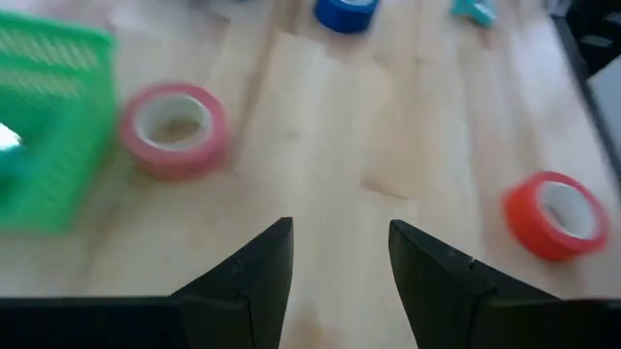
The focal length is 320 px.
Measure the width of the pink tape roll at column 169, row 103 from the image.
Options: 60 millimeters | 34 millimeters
60 millimeters
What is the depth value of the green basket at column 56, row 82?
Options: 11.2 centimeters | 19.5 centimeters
19.5 centimeters
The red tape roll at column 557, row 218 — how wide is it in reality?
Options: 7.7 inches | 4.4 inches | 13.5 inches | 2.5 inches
2.5 inches
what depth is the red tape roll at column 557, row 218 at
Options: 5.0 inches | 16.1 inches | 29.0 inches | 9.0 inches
9.0 inches
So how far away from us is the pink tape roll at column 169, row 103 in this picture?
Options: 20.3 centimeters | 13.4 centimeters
20.3 centimeters
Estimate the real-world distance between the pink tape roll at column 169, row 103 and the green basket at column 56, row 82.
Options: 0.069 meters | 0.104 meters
0.069 meters
